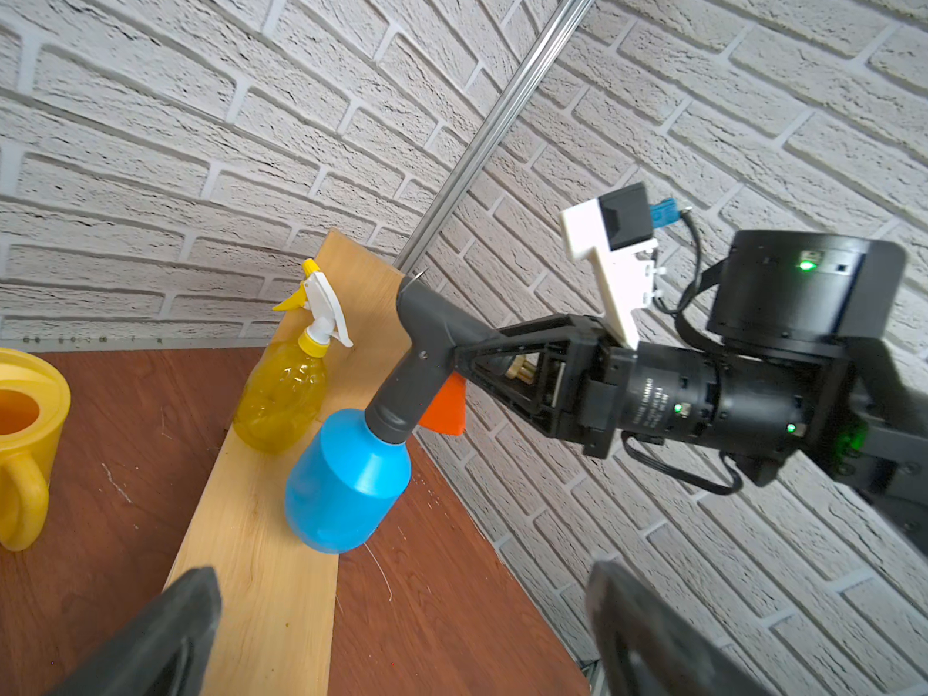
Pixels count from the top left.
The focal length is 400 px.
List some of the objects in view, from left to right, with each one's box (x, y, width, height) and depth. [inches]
- light wooden board: [169, 231, 241, 465], 13.1 in
- yellow spray bottle: [233, 260, 119, 193], 16.7 in

